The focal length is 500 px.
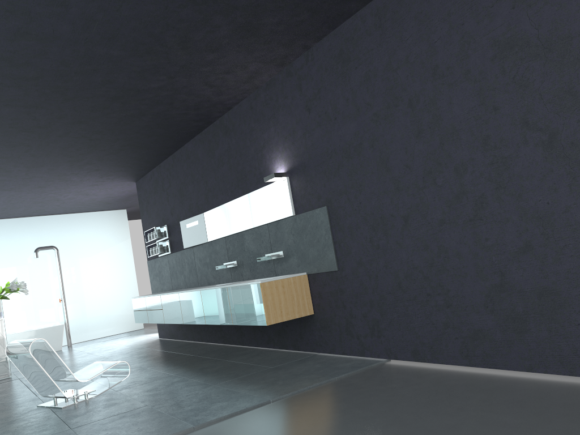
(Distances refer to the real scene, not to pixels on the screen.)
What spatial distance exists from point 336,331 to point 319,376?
103cm

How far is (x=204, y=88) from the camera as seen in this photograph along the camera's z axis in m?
6.87

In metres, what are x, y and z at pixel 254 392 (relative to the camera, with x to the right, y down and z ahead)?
(-0.36, 1.68, 5.15)

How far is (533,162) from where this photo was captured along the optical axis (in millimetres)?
3989

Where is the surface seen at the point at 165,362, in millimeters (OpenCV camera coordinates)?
(-2001, 2162, 8082)

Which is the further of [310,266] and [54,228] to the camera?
[54,228]

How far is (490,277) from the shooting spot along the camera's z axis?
442 cm

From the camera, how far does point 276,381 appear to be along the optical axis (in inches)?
215

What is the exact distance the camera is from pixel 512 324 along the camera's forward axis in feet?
14.1

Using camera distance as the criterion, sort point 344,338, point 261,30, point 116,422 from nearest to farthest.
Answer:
1. point 116,422
2. point 261,30
3. point 344,338

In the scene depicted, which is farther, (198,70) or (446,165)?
(198,70)

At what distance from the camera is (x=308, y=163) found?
21.1ft

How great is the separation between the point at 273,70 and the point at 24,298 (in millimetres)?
10926

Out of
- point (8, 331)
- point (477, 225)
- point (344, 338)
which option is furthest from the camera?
point (8, 331)

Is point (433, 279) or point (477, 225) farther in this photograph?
point (433, 279)

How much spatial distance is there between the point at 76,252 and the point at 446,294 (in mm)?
12660

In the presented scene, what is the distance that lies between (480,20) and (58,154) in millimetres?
7278

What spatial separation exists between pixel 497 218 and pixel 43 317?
13.3 metres

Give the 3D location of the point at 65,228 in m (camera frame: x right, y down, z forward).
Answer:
(-6.59, 0.00, 14.73)

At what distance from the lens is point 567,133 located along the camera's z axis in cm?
375

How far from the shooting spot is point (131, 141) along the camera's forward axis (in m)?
8.76

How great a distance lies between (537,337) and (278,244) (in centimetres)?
381

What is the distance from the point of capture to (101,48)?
526 centimetres
